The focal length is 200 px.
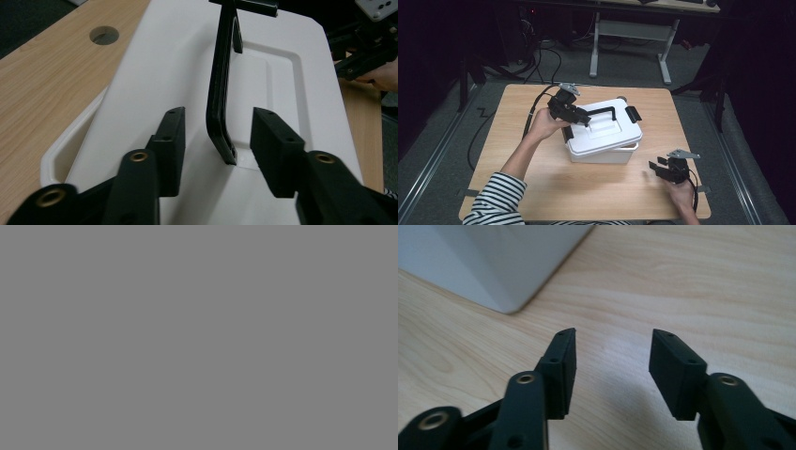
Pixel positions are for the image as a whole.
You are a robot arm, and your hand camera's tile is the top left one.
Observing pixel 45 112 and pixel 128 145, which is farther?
pixel 45 112

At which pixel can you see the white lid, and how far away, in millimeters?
[155,61], 162 millimeters

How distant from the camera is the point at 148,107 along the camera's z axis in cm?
13.0

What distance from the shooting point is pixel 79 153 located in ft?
0.394

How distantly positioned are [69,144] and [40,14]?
150.3cm

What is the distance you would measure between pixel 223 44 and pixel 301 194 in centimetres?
7.1

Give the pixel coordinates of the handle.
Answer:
[221,94]

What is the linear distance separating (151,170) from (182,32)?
0.146 metres

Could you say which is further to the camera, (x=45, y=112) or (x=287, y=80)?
(x=45, y=112)

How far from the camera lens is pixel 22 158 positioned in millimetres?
246

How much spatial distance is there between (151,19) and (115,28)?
234 millimetres

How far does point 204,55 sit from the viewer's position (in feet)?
0.565

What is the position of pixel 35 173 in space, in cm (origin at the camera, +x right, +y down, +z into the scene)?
(-19.6, 7.2, 24.1)

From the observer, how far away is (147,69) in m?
0.156

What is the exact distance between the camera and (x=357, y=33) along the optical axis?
304 millimetres

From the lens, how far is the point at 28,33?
1.129 m

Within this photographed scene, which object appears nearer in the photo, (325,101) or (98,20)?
(325,101)

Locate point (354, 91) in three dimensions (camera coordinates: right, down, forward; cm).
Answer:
(30.1, -4.2, 39.2)

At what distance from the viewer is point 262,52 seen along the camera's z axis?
195 millimetres
